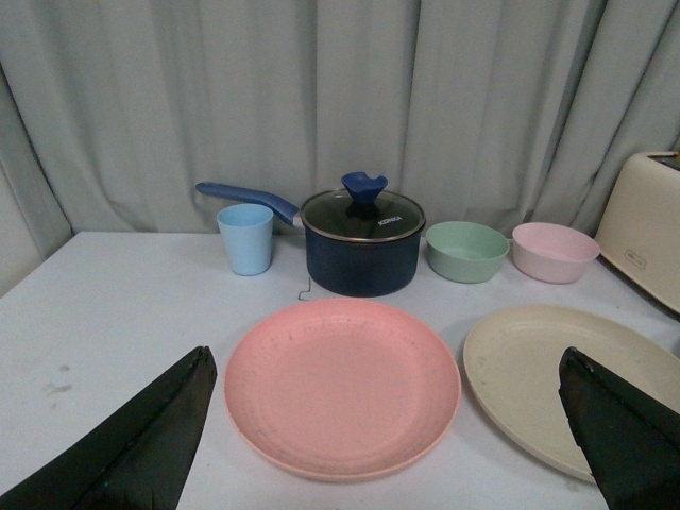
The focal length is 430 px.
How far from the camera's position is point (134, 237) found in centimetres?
69.9

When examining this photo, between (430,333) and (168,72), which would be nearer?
(430,333)

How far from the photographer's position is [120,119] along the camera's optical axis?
580 mm

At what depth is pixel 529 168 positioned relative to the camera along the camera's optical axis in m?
0.626

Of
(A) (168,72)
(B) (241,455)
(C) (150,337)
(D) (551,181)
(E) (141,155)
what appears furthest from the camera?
(D) (551,181)

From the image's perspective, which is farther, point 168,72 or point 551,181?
point 551,181

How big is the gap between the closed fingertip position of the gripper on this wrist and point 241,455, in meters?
0.315

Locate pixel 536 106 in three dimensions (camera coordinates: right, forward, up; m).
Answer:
(0.270, 0.580, 0.213)

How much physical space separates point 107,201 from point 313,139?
34.0 cm

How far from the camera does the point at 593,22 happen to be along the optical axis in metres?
0.534

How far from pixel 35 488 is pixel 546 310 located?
51.7 centimetres

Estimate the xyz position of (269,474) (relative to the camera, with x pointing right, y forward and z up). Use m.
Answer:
(-0.059, 0.351, -0.177)

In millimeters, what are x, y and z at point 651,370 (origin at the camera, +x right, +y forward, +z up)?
(326, 439, -114)

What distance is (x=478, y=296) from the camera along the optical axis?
0.575 m

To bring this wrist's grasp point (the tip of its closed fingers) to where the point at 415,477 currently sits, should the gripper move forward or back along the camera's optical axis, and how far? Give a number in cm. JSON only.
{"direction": "forward", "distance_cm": 24.8}

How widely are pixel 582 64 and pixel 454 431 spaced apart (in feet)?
1.661

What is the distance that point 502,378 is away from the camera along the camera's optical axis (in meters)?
0.426

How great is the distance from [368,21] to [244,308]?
386 mm

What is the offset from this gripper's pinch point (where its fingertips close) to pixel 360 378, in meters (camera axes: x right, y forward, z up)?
(0.013, 0.341, -0.101)

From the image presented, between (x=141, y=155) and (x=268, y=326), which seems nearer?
(x=268, y=326)

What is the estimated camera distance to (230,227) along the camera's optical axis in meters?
0.550

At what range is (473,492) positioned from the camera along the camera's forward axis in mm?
338

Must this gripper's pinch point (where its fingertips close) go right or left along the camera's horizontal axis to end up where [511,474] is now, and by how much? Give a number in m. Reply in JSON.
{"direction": "right", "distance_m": 0.135}

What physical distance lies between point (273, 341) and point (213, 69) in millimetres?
351

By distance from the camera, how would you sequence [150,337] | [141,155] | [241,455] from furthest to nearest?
[141,155], [150,337], [241,455]

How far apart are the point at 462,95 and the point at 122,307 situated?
523mm

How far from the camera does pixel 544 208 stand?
26.47 inches
